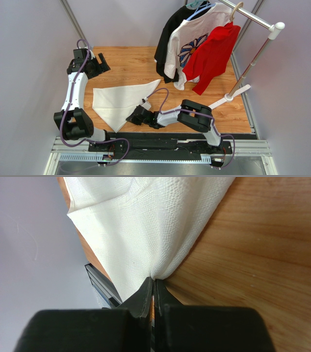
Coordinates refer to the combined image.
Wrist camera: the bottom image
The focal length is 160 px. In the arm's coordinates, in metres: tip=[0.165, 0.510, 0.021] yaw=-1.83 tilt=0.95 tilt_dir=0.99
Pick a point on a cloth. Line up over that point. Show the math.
Cloth: pixel (146, 224)
Spot straight below the gripper: (156, 279)
Error right in the image ≈ -0.009 m
Error up in the image ≈ 0.053 m
Image right, in the arm's axes = (cos(yaw), sin(yaw)) = (cos(-1.83), sin(-1.83)) = (-0.256, -0.967)
Image up, in the arm's axes = (-sin(yaw), cos(yaw)) = (0.967, -0.256)
Move = error right × image right + error up × image up = -0.009 × (-0.256, -0.967) + 0.053 × (0.967, -0.256) = (0.054, -0.005) m
Target = tip + move = (0.165, 0.510) + (0.054, -0.005) = (0.219, 0.505) m
Distance to move = √(0.054² + (-0.005)²) = 0.054 m
Lined up already (within 0.02 m)? 0.054 ≥ 0.02, so no
